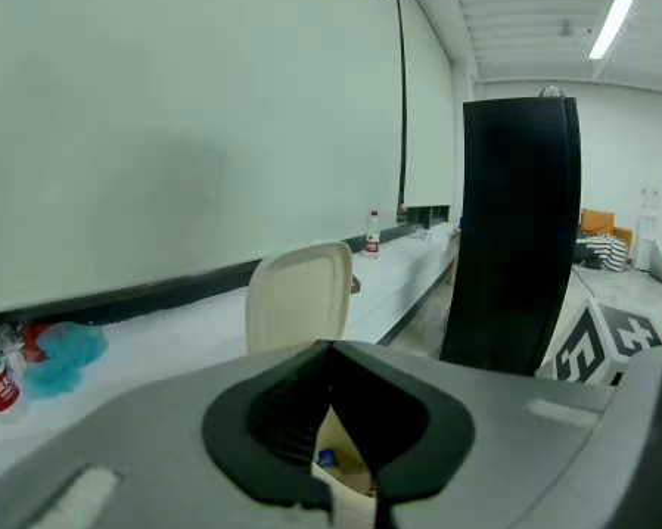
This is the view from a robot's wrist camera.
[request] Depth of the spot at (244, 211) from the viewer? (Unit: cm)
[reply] Roughly 55.0 cm
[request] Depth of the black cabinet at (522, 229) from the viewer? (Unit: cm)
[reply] Roughly 61.0 cm
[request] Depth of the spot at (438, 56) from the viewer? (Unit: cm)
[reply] Roughly 151.4 cm
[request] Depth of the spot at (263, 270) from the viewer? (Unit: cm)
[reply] Roughly 23.7 cm
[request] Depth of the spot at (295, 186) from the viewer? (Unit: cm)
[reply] Roughly 66.5 cm
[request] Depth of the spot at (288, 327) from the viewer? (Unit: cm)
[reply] Roughly 30.7 cm
